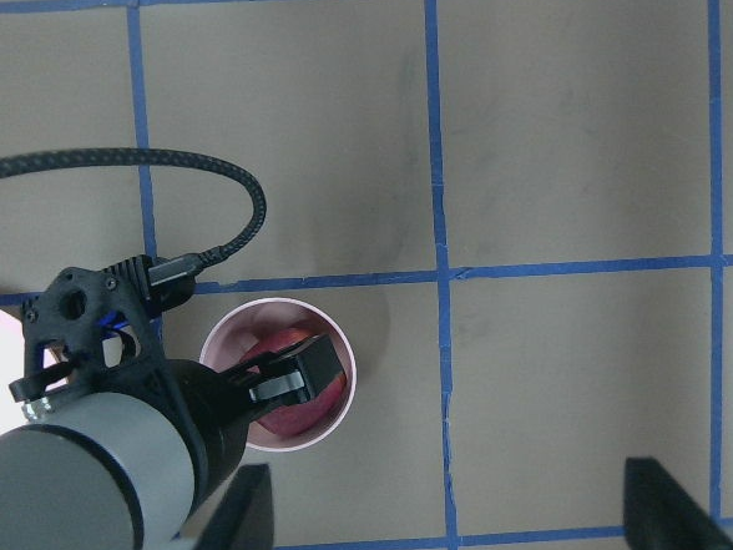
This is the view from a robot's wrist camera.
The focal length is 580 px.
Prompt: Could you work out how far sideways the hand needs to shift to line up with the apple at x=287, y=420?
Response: Left: 10.5 cm.

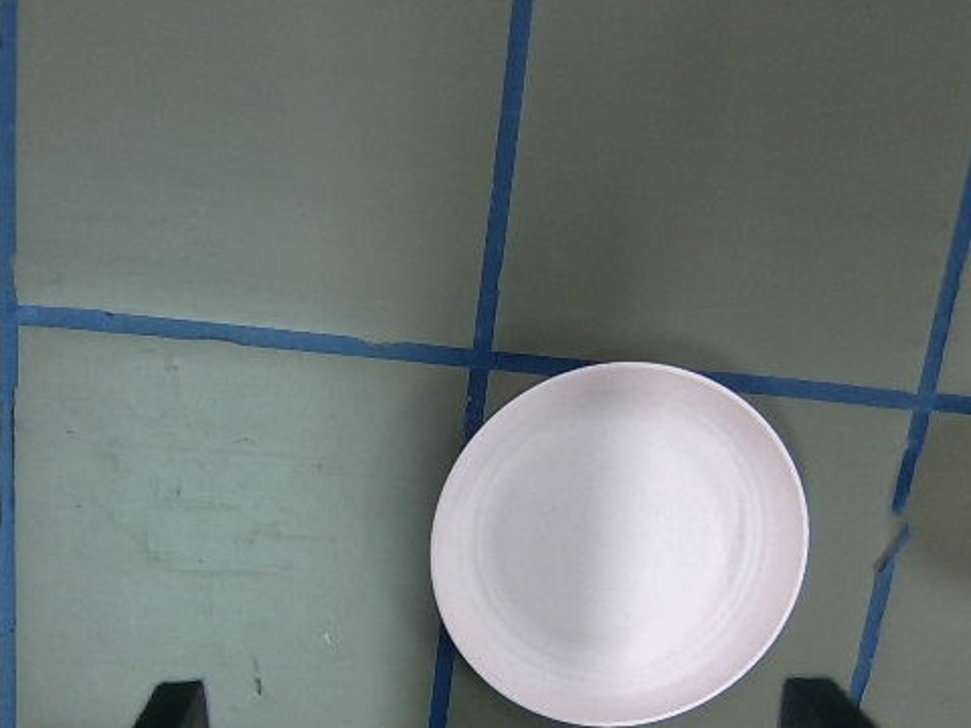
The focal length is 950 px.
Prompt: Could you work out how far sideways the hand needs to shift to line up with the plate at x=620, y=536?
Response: Right: 8.8 cm.

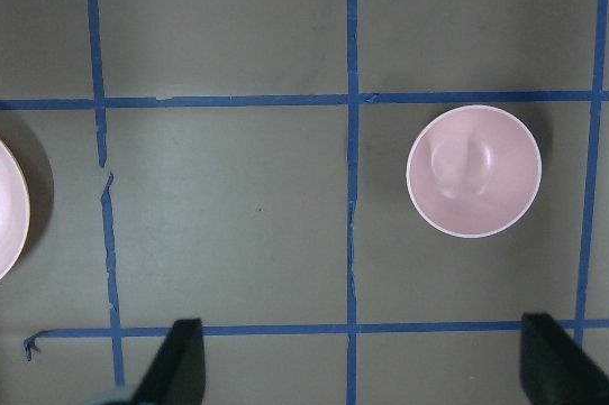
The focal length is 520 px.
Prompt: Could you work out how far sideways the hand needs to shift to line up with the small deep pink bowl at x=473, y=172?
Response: Right: 13.6 cm.

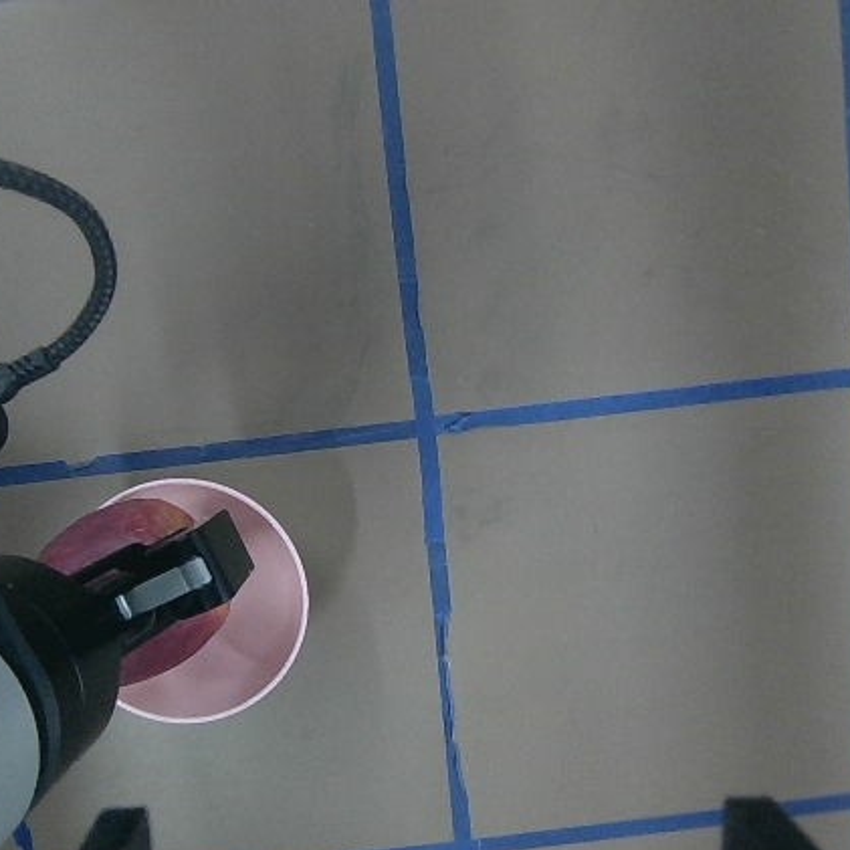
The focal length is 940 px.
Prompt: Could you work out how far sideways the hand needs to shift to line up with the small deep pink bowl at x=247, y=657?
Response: Left: 7.4 cm.

